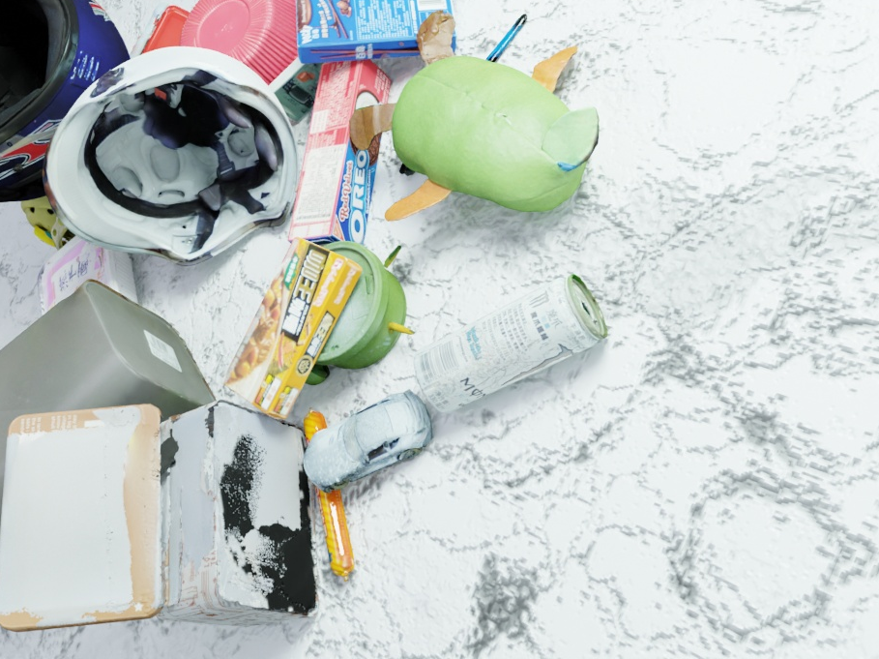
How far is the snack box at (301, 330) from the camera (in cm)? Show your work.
Opposite edges: (329, 249), (250, 404)
Real span ≈ 15.7 cm
Span in the image = √((329 − 250)² + (404 − 249)²) = 174 px
Focal length ≈ 890 px
Depth = focal length × real span ÷ span in the image = 890 × 15.7 ÷ 174 = 80.3 cm
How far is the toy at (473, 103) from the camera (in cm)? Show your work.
Opposite edges: (350, 117), (598, 115)
Real span ≈ 21.6 cm
Span in the image = √((598 − 350)² + (117 − 115)²) = 248 px
Depth = focal length × real span ÷ span in the image = 890 × 21.6 ÷ 248 = 77.5 cm
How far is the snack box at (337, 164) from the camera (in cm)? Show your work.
Opposite edges: (359, 61), (325, 242)
Real span ≈ 18.7 cm
Span in the image = √((359 − 325)² + (242 − 61)²) = 184 px
Depth = focal length × real span ÷ span in the image = 890 × 18.7 ÷ 184 = 90.5 cm
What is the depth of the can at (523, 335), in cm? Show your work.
Opposite edges: (418, 385), (597, 301)
Real span ≈ 15.5 cm
Span in the image = √((597 − 418)² + (385 − 301)²) = 198 px
Depth = focal length × real span ÷ span in the image = 890 × 15.5 ÷ 198 = 69.7 cm
